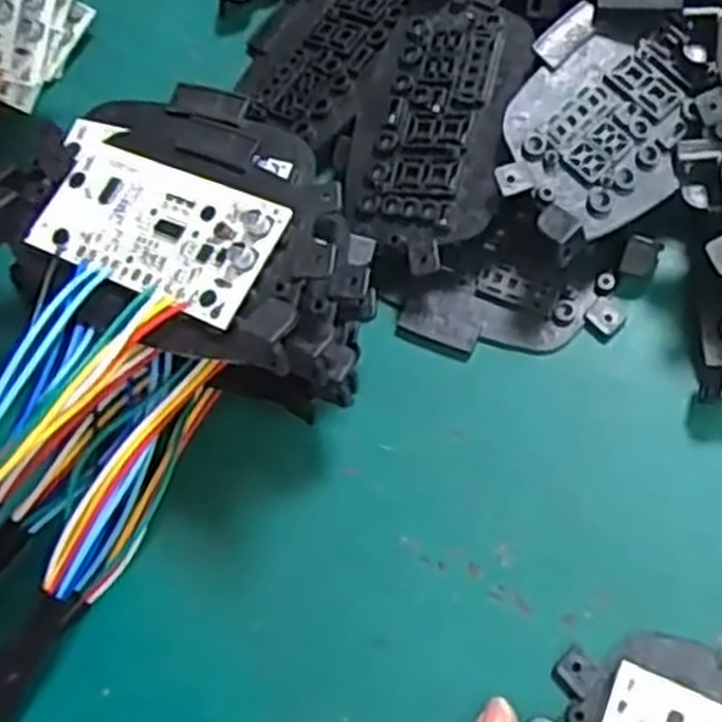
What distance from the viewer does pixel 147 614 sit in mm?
307

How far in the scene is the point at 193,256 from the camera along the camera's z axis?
0.263 meters

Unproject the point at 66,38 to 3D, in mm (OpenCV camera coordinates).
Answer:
(-119, -132, 370)

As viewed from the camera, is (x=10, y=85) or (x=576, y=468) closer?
(x=576, y=468)

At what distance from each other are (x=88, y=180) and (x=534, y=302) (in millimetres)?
151

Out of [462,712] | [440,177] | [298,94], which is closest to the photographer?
[462,712]

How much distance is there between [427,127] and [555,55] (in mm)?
51

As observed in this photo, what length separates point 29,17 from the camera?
1.061 ft

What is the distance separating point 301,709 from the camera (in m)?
0.290

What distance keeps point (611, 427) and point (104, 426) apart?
6.33 inches

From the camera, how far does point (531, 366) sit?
30.7 cm

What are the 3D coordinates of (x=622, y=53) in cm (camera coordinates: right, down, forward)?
(9.0, -10.6, 29.5)

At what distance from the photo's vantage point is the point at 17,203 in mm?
297

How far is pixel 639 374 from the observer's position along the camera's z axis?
299 mm

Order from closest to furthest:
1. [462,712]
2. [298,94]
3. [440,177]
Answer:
[462,712]
[440,177]
[298,94]

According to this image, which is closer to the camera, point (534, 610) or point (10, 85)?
point (534, 610)

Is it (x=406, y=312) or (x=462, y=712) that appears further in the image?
(x=406, y=312)

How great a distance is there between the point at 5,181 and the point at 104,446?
0.301 ft

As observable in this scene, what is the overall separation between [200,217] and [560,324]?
12.6cm

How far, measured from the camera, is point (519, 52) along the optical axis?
30.6cm

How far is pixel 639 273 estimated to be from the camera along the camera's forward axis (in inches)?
11.98

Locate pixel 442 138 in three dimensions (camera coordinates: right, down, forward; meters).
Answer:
(0.029, -0.078, 0.309)
